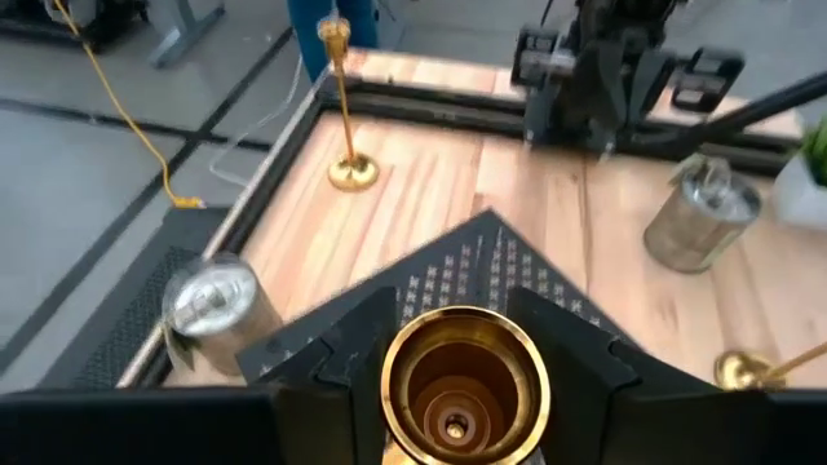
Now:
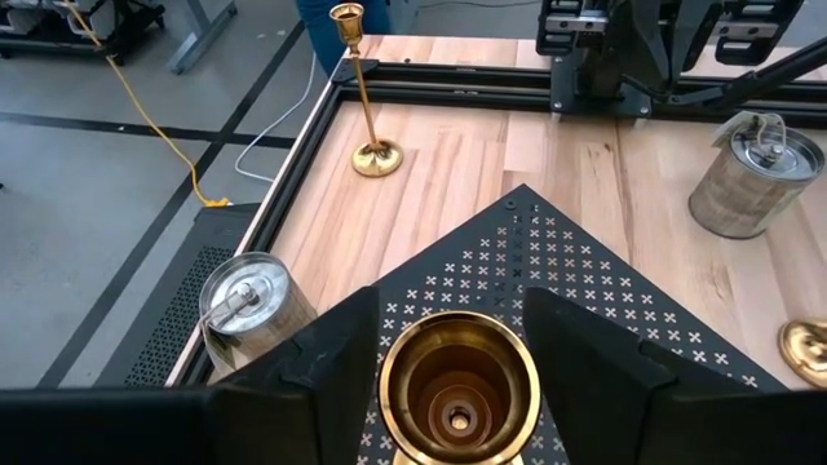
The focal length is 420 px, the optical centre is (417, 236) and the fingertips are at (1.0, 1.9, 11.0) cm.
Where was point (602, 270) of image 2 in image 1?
[557, 294]
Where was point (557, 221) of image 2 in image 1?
[518, 245]
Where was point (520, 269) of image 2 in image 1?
[480, 289]
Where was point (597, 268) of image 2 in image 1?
[552, 291]
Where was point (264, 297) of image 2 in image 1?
[230, 301]
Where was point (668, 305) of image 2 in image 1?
[618, 332]
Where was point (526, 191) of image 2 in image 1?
[494, 214]
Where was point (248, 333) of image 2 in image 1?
[211, 336]
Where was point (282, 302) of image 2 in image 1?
[248, 307]
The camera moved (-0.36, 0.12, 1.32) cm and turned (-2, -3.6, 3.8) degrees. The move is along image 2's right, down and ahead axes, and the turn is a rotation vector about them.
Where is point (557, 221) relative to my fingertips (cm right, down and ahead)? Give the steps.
In image 1: (518, 245)
Lens distortion: small
Corrected for the turn = (518, 245) rotated by (2, 3.6, -3.8) degrees = (546, 223)
Disparity in x = 546 - 557 = -11 px
Pixels from centre = 546 - 417 = 129 px
Depth = (focal length * move right - pixels from centre * move ahead) / disparity = (420 * (-0.36) - 129 * 1.32) / (-11) = (-151.2 - 170.28) / (-11) = -321.48 / (-11) = 29.2 cm
Right of the camera = (x - centre x) * depth / focal length = (557 - 417) * 29.2 / 420 = 9.7 cm
Down from the camera = (y - centre y) * depth / focal length = (221 - 236) * 29.2 / 420 = -1.0 cm
Offset = (right, down, depth) - fingertips = (9.7, -1.0, 29.2) - (1.0, 1.9, 11.0) = (8.7, -2.9, 18.2) cm
Between the fingers? no
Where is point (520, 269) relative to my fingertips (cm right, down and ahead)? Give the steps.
In image 1: (480, 289)
Lens distortion: small
Corrected for the turn = (480, 289) rotated by (2, 3.6, -3.8) degrees = (510, 270)
Disparity in x = 510 - 520 = -10 px
Pixels from centre = 510 - 417 = 93 px
Depth = (focal length * move right - pixels from centre * move ahead) / disparity = (420 * (-0.36) - 93 * 1.32) / (-10) = (-151.2 - 122.76) / (-10) = -273.96 / (-10) = 27.4 cm
Right of the camera = (x - centre x) * depth / focal length = (520 - 417) * 27.4 / 420 = 6.7 cm
Down from the camera = (y - centre y) * depth / focal length = (269 - 236) * 27.4 / 420 = 2.2 cm
Offset = (right, down, depth) - fingertips = (6.7, 2.2, 27.4) - (1.0, 1.9, 11.0) = (5.7, 0.3, 16.4) cm
Between the fingers? no
